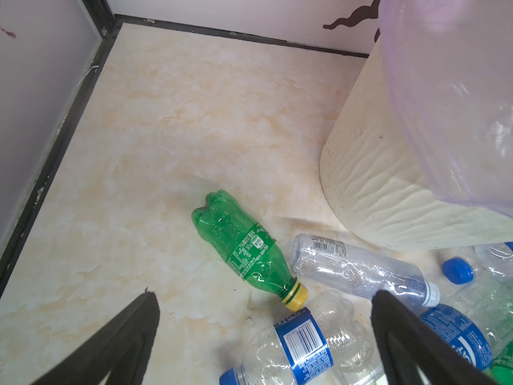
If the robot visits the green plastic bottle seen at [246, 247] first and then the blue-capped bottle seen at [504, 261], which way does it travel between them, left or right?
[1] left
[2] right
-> [2]
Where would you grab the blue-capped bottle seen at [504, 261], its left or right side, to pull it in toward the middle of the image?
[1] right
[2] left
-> [2]
